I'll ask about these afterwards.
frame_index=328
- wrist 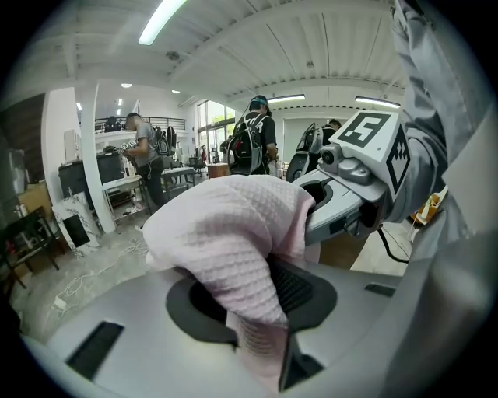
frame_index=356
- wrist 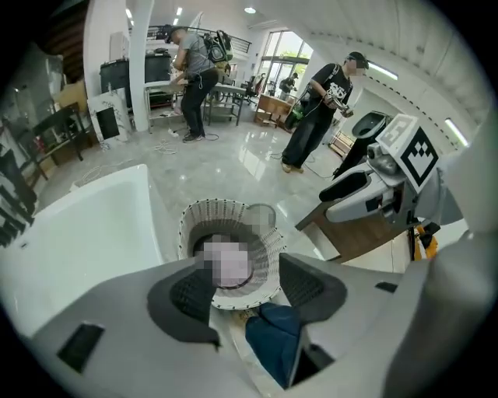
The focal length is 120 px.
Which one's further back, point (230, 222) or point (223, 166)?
Point (223, 166), it's more distant.
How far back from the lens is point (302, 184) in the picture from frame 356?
Somewhere near 1.45 metres.
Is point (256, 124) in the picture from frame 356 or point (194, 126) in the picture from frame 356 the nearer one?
The closer one is point (194, 126) in the picture from frame 356.
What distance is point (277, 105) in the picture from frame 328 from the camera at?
3.55 metres.
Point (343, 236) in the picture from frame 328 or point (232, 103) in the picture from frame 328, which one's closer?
Looks like point (343, 236) in the picture from frame 328.
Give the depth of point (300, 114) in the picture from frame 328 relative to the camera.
About 3.63 metres from the camera.
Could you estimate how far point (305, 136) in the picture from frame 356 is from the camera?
Looks like 1.20 metres.
